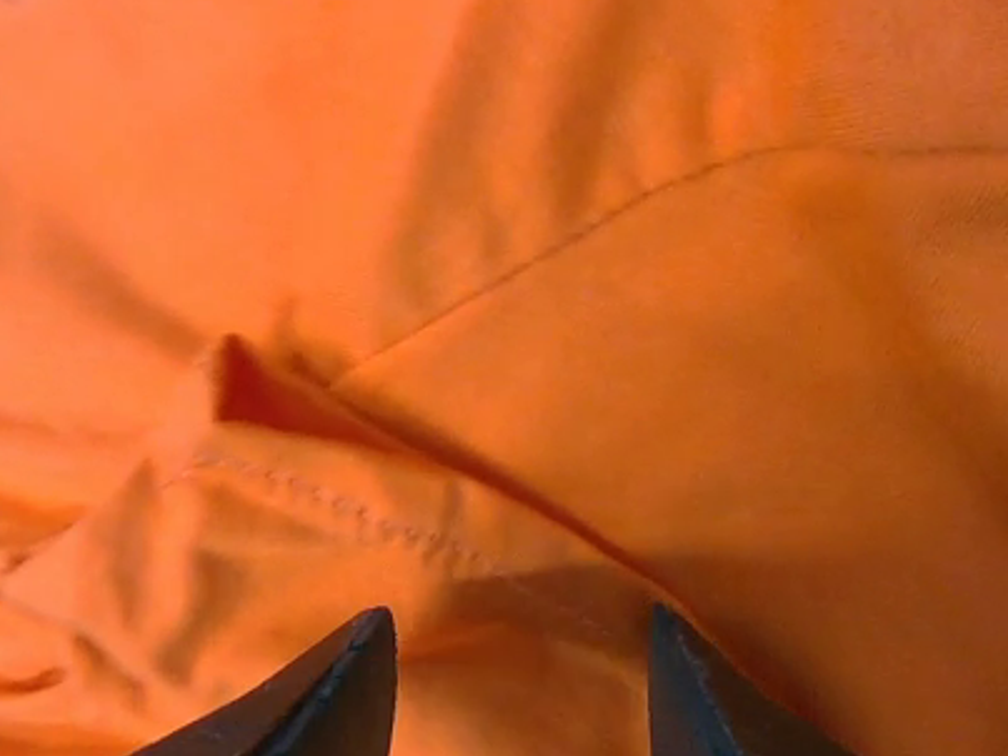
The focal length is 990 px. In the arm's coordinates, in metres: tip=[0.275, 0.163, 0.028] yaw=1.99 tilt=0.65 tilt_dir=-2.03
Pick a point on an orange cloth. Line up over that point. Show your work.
Orange cloth: pixel (841, 289)
Going straight down, the gripper lands at: (537, 619)
Gap right in the picture ≈ 0.039 m
Gap up in the picture ≈ 0.051 m
Picture right, in the arm's axes = (cos(yaw), sin(yaw)) = (cos(1.99), sin(1.99)) = (-0.407, 0.913)
Picture up, in the arm's axes = (-sin(yaw), cos(yaw)) = (-0.913, -0.407)
Move = gap right * picture right + gap up * picture up = 0.039 * (-0.407, 0.913) + 0.051 * (-0.913, -0.407) = (-0.062, 0.015) m
Target = tip + move = (0.275, 0.163) + (-0.062, 0.015) = (0.213, 0.178) m
Length of the move = sqrt((-0.062)^2 + 0.015^2) = 0.064 m
Lined up before moving (within 0.02 m)? 0.064 >= 0.02, so no
